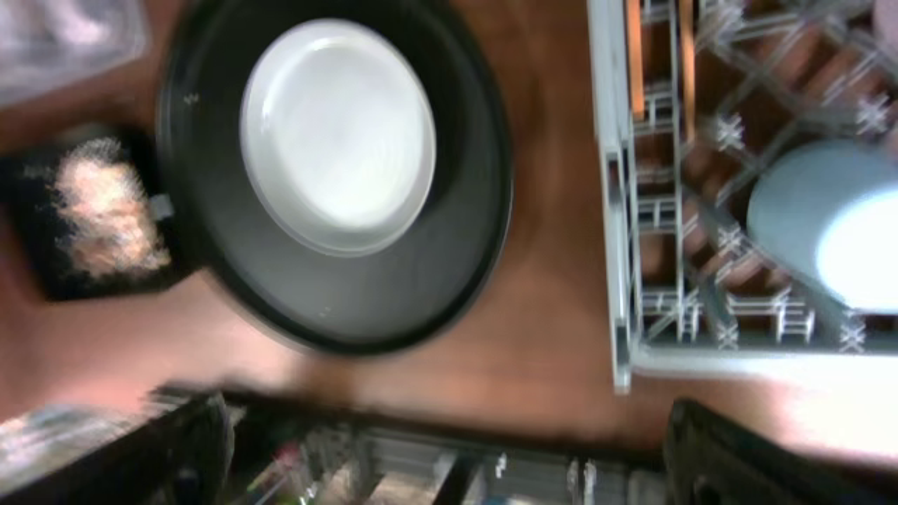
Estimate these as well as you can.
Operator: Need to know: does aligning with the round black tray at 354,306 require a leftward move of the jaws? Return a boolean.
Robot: True
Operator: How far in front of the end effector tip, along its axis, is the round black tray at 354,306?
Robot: That'd be 31.4 centimeters.
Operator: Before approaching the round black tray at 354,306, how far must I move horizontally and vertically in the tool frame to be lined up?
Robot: It's 9.2 centimeters left and 16.5 centimeters down.
